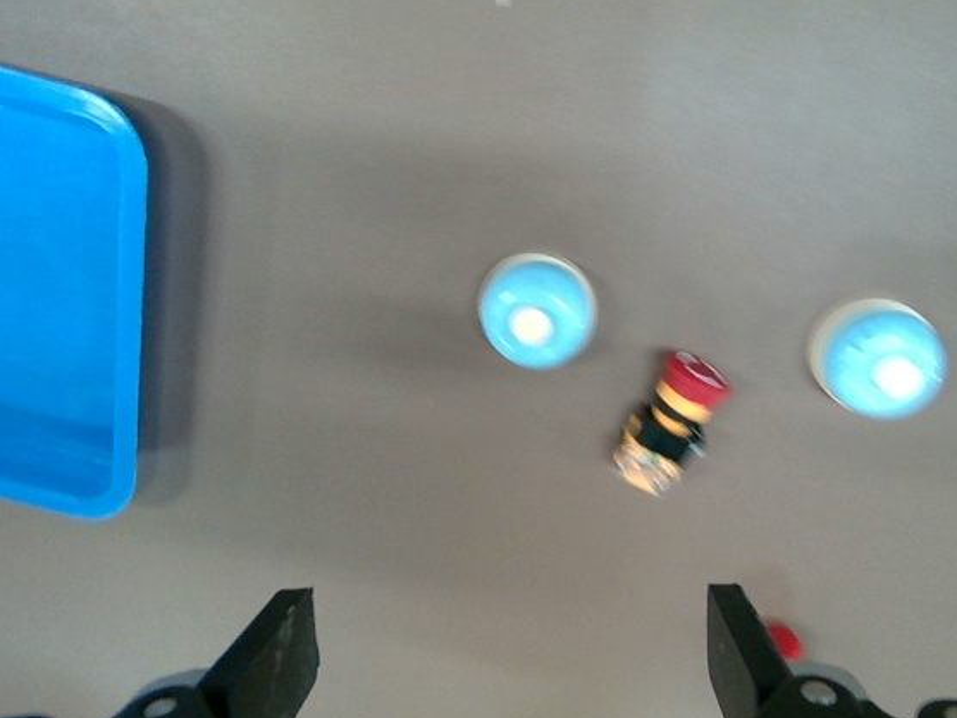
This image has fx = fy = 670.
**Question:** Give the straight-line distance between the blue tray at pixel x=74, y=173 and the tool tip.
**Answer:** ~383 millimetres

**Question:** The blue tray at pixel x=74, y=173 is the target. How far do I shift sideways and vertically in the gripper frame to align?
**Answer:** 265 millimetres left / 139 millimetres up

